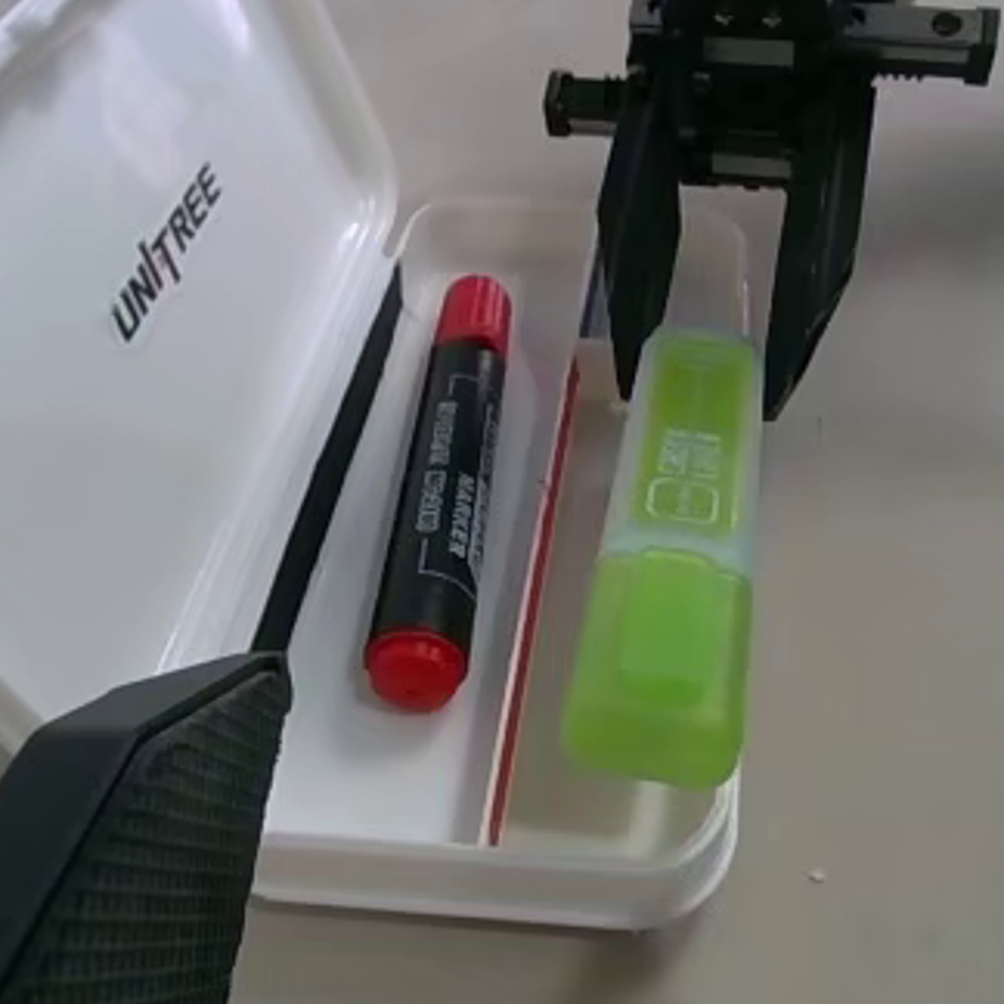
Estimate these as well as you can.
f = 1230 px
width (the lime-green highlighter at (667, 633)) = 0.02 m
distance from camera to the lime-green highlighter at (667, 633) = 0.17 m
